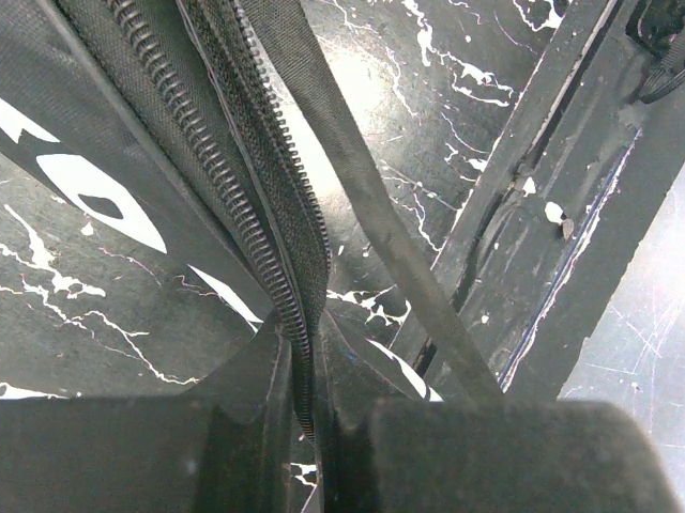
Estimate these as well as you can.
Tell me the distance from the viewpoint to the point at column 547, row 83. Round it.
From the lens, the point at column 547, row 83 is about 32 cm away.
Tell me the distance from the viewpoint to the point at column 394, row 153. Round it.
From the lens, the point at column 394, row 153 is about 29 cm away.
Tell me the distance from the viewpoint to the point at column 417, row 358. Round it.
From the lens, the point at column 417, row 358 is about 32 cm away.
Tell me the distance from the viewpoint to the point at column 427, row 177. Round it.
From the lens, the point at column 427, row 177 is about 30 cm away.
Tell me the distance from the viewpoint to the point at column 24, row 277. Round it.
From the lens, the point at column 24, row 277 is about 22 cm away.
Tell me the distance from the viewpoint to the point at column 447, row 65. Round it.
From the lens, the point at column 447, row 65 is about 29 cm away.
